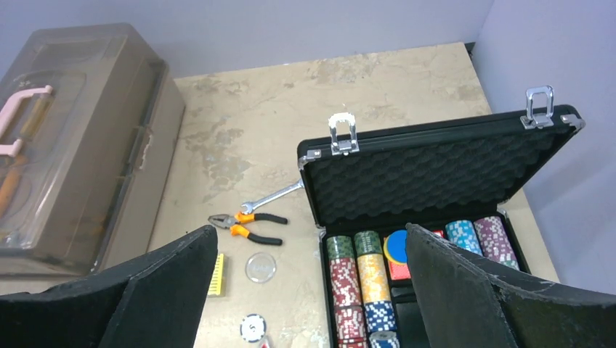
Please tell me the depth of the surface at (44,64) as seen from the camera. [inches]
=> The surface at (44,64) lies at roughly 19.9in from the camera.
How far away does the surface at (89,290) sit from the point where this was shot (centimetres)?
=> Along the camera's viewing axis, the surface at (89,290) is 6.8cm out.
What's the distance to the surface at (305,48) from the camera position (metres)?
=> The camera is separated from the surface at (305,48) by 0.704m.
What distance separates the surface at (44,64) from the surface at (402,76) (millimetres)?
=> The segment joining the surface at (44,64) and the surface at (402,76) has a length of 654mm.
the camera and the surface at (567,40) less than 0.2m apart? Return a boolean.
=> false
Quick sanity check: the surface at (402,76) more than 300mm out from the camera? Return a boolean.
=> true
